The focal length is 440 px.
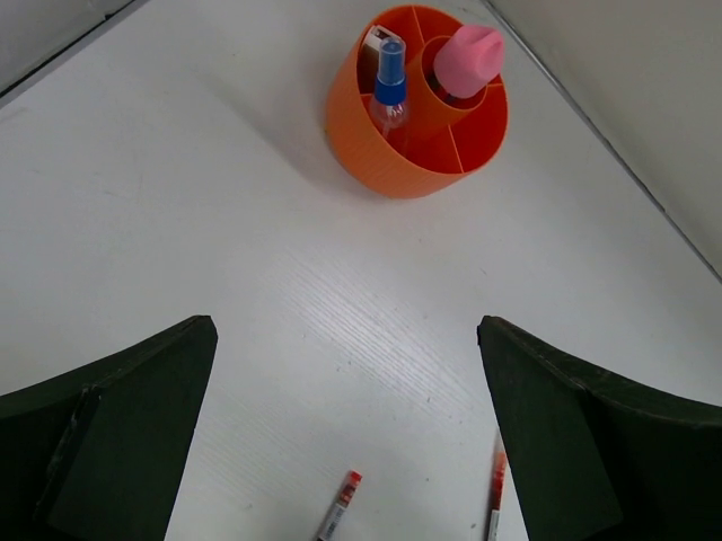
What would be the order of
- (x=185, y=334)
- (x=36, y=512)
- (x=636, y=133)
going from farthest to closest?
(x=636, y=133) → (x=185, y=334) → (x=36, y=512)

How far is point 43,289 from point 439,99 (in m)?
0.322

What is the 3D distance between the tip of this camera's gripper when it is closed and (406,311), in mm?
282

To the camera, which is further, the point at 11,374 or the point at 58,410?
the point at 11,374

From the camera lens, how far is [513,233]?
1.631 feet

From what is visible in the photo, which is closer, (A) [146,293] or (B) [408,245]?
(A) [146,293]

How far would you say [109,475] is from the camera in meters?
0.089

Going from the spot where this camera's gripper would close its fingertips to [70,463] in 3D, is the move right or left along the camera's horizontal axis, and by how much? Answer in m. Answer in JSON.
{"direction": "left", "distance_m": 0.046}

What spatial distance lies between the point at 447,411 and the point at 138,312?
0.952 feet

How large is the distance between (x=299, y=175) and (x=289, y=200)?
2.6 centimetres

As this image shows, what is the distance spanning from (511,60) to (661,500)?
1.888ft

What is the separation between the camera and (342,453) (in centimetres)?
38.2

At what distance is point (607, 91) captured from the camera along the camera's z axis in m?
0.564

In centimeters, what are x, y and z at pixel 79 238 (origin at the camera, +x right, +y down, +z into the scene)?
(-21.1, -2.8, 32.4)

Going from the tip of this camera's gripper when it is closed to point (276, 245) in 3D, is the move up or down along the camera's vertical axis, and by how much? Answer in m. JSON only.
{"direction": "up", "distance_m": 0.044}

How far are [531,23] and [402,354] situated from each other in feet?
1.485

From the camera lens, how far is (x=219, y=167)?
37.3cm

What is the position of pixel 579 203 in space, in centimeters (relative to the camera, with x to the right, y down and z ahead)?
(26.9, -9.2, 54.8)

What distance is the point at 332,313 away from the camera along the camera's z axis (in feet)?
1.299

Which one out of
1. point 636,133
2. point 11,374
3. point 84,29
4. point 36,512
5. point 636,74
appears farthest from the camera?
point 636,133

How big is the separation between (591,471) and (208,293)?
0.324m

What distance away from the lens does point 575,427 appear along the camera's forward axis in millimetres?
84

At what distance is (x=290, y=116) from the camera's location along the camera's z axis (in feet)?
1.331

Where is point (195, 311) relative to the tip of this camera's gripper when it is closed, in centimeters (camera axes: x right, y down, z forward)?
(-12.8, 1.2, 20.1)

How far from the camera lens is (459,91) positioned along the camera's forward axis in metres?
0.329

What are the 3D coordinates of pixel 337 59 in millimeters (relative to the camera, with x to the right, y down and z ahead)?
(-26, -216, 435)

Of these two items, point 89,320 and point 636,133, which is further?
point 636,133
